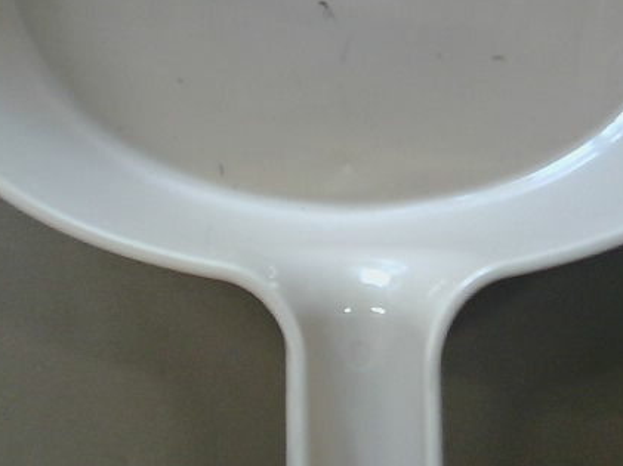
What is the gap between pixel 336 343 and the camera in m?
0.138

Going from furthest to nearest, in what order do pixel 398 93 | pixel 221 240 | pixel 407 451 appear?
1. pixel 398 93
2. pixel 221 240
3. pixel 407 451

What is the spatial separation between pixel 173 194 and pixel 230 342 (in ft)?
0.152

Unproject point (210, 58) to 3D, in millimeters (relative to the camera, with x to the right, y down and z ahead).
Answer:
(-28, -48, 190)

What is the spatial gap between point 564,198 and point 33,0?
0.152 meters

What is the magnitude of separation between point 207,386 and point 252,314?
0.98 inches

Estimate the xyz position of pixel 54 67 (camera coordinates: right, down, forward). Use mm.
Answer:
(-69, -45, 187)

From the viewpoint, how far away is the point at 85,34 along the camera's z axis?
18.8cm

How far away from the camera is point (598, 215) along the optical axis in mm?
174

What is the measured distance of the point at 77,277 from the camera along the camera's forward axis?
7.82 inches

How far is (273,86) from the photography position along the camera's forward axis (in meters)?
0.190

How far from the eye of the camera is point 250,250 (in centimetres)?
16.3

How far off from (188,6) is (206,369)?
0.335 ft

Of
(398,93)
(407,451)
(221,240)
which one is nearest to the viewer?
(407,451)

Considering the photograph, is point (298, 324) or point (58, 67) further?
point (58, 67)

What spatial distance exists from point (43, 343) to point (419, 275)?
4.46 inches

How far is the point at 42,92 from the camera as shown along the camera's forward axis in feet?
0.602

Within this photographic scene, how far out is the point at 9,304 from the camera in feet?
0.651

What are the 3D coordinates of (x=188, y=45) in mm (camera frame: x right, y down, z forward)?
(-34, -51, 190)

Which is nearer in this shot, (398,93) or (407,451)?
(407,451)

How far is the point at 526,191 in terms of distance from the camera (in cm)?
18.8

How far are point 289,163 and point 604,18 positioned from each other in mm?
94

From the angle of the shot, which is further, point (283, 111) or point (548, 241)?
point (283, 111)
